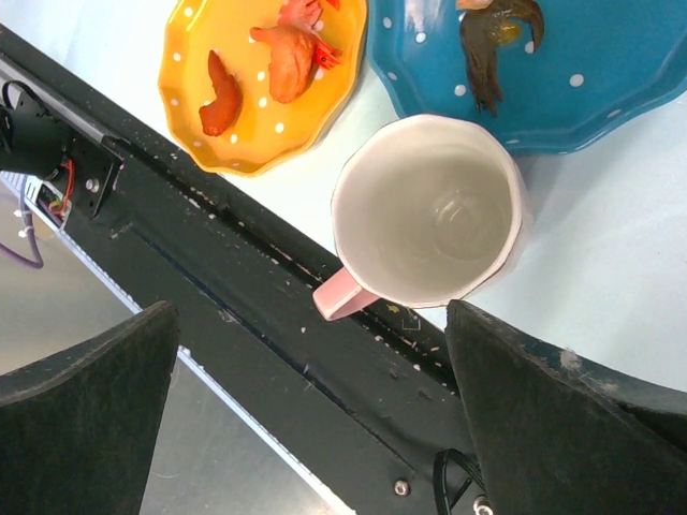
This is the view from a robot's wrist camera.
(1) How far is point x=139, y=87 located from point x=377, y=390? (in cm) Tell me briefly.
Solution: ~36.6 centimetres
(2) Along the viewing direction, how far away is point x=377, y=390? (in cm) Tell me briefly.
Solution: Maybe 32.5 centimetres.
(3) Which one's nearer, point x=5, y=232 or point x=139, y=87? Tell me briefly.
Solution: That would be point x=139, y=87.
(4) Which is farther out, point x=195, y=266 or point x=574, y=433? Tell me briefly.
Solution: That's point x=195, y=266.
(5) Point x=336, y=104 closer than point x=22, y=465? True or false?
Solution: False
